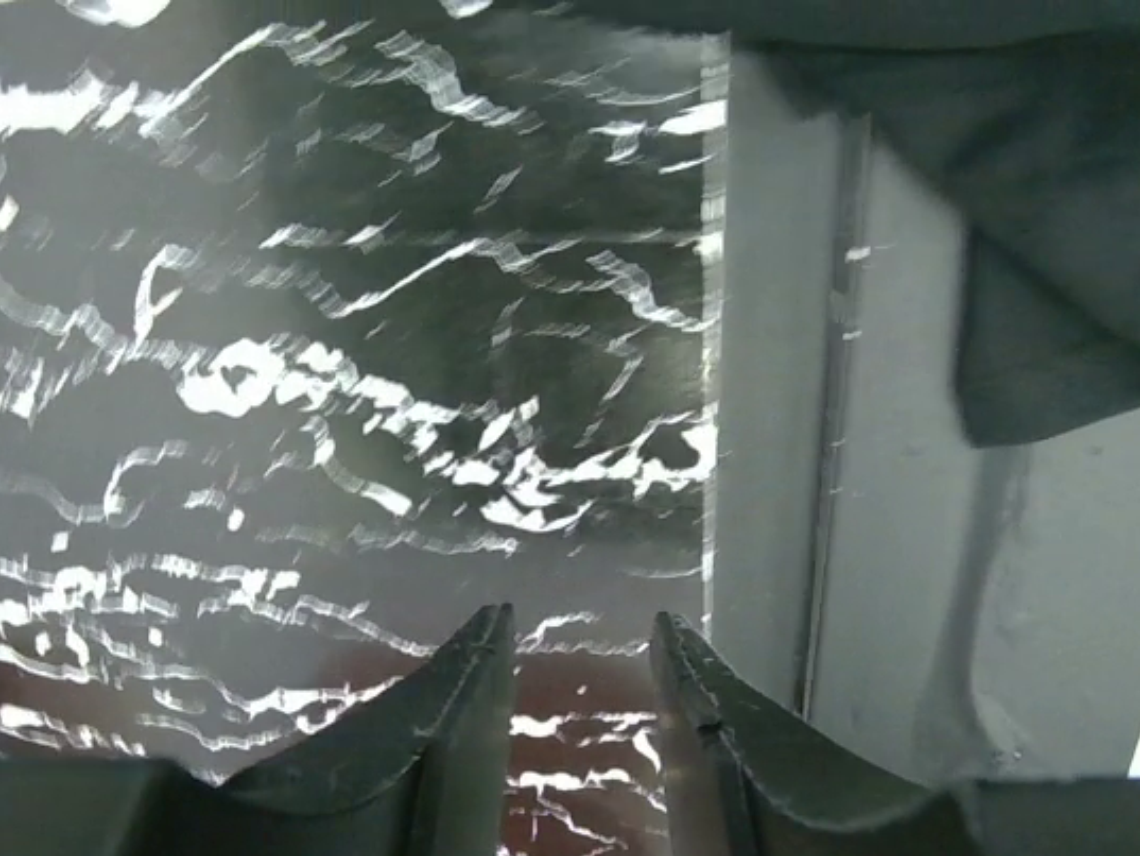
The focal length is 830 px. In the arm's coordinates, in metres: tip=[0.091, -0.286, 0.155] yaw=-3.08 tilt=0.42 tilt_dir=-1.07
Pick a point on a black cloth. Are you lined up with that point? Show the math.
Black cloth: pixel (1092, 132)
Spot straight below the gripper: (669, 374)
Gap right in the image: about 0.102 m
Gap up in the image: about 0.079 m
Image right, in the arm's axes = (cos(yaw), sin(yaw)) = (cos(-3.08), sin(-3.08)) = (-0.998, -0.062)
Image up, in the arm's axes = (-sin(yaw), cos(yaw)) = (0.062, -0.998)
Move = gap right * image right + gap up * image up = 0.102 * (-0.998, -0.062) + 0.079 * (0.062, -0.998) = (-0.097, -0.085) m
New position = tip + move = (0.091, -0.286) + (-0.097, -0.085) = (-0.006, -0.371) m
Length of the move = sqrt((-0.097)^2 + (-0.085)^2) = 0.129 m
Lined up (within 0.02 m)? 0.129 >= 0.02, so no
